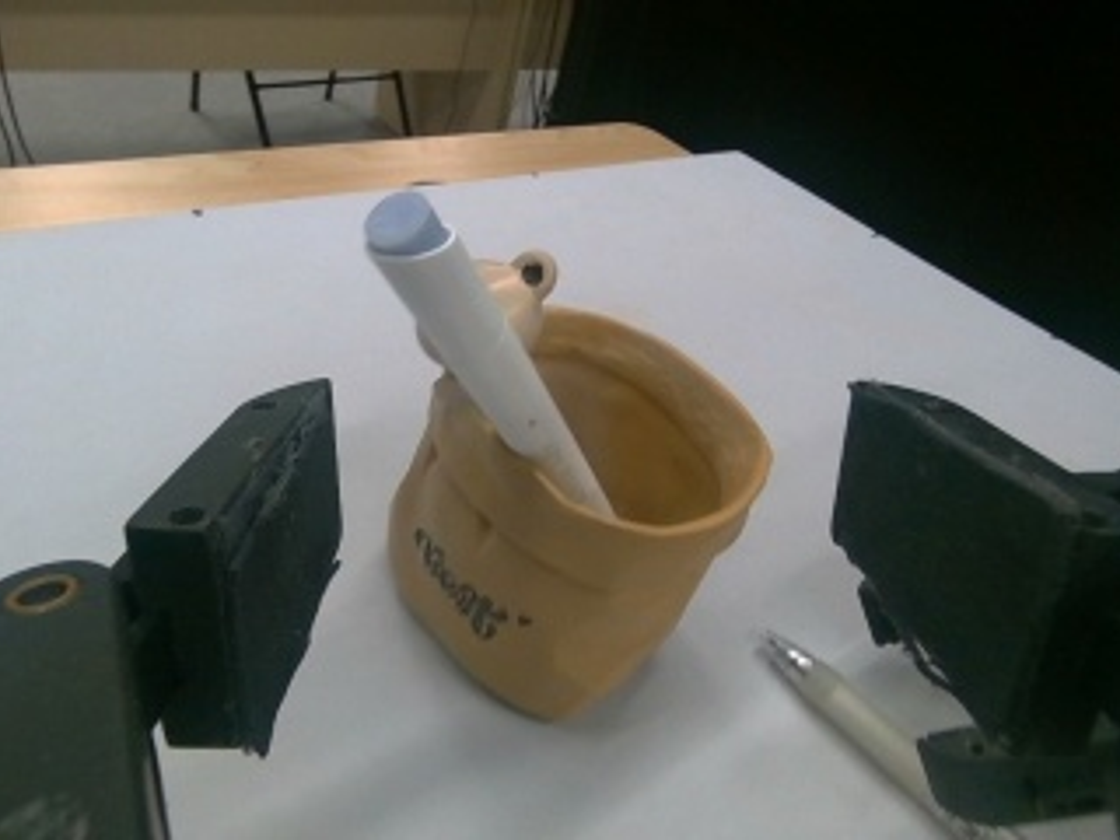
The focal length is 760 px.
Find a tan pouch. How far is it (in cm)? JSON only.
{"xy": [551, 586], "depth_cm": 16.2}
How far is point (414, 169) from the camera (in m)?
0.477
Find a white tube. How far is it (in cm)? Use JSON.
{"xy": [414, 250], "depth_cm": 10.6}
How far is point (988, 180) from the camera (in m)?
0.896
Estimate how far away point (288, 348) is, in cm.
29.0
